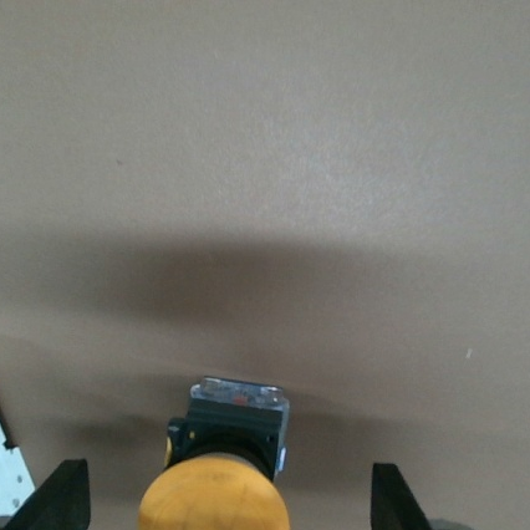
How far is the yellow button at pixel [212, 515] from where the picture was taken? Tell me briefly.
In this image, the depth of the yellow button at pixel [212, 515] is roughly 0.117 meters.
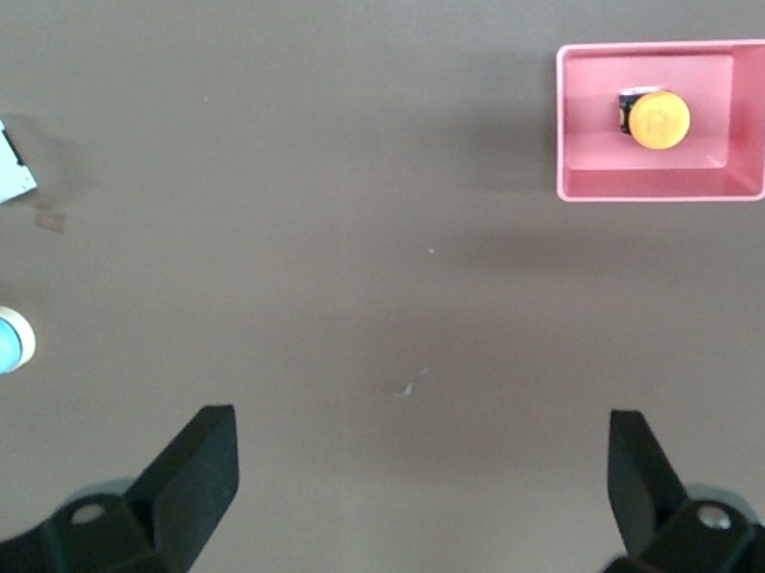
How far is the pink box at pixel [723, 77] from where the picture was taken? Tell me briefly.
In this image, the depth of the pink box at pixel [723, 77] is roughly 0.487 meters.
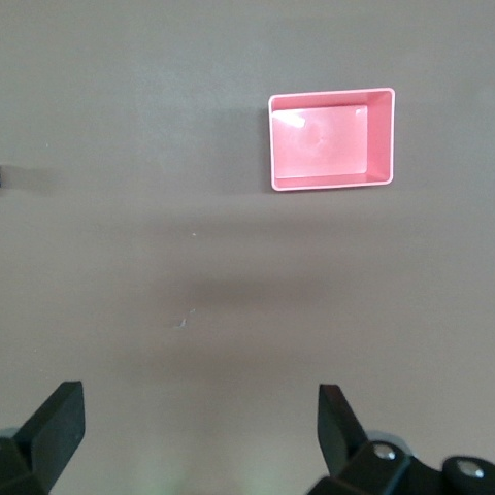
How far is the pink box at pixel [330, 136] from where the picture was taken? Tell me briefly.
In this image, the depth of the pink box at pixel [330, 136] is roughly 0.529 meters.
